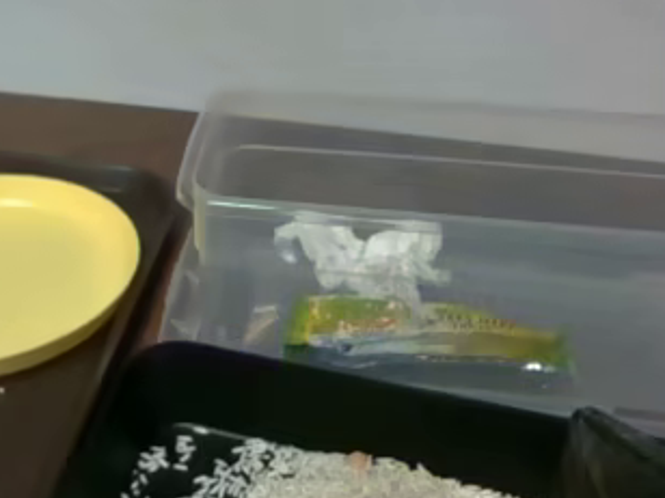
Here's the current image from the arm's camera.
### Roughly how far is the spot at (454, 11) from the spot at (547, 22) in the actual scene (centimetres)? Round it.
7 cm.

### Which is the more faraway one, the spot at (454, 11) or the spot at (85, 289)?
The spot at (454, 11).

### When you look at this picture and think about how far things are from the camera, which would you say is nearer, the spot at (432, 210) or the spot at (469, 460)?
The spot at (469, 460).

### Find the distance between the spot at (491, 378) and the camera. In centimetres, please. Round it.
36 cm.

